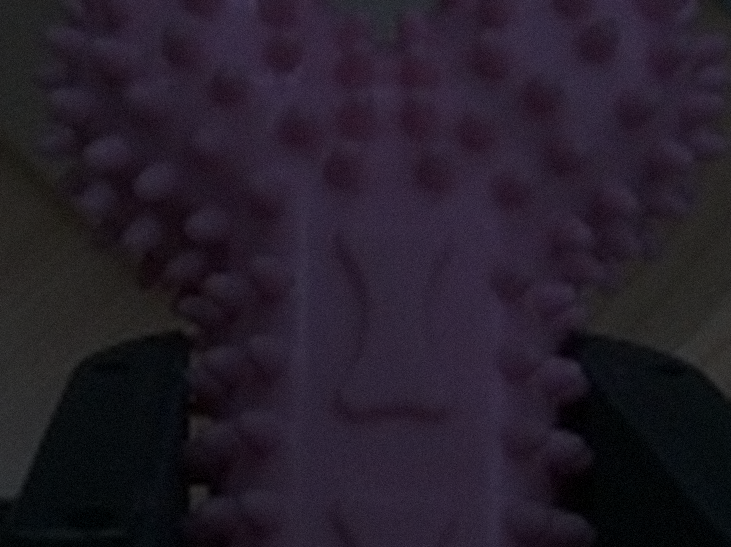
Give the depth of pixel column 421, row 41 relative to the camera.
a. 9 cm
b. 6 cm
a. 9 cm

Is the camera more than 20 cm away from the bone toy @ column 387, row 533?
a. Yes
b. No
b. No

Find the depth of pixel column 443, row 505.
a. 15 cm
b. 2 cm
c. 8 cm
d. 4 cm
c. 8 cm

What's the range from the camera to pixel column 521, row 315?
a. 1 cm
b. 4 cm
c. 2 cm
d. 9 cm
d. 9 cm

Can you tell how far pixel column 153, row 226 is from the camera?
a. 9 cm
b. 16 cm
a. 9 cm

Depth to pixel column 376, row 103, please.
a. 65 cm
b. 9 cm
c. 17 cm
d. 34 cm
b. 9 cm

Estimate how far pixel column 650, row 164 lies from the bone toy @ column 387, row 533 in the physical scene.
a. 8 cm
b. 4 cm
b. 4 cm

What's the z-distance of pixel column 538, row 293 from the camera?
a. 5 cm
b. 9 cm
b. 9 cm

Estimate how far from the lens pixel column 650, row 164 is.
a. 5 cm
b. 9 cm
b. 9 cm

